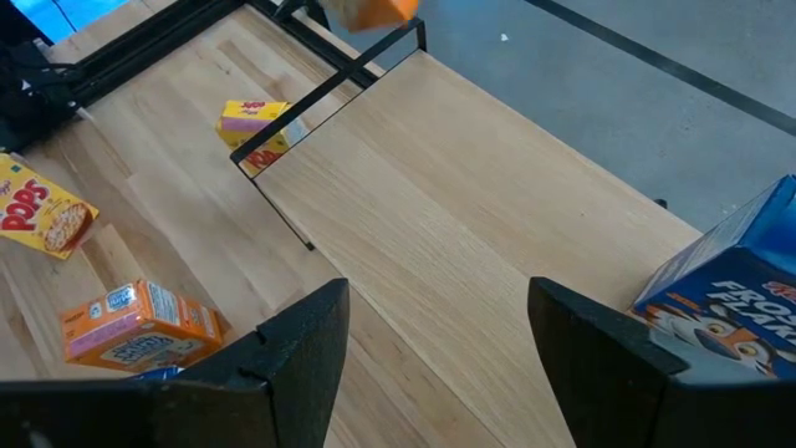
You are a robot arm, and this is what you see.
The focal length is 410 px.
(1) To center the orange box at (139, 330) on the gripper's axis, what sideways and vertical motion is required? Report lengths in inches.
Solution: left 9.0, down 5.5
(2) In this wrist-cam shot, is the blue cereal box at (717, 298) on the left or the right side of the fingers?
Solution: right
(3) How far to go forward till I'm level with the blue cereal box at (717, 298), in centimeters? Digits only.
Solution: 6.0
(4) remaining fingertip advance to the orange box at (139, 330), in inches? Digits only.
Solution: 7.1
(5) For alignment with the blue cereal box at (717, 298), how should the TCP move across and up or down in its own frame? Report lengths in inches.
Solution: right 5.0, down 1.5
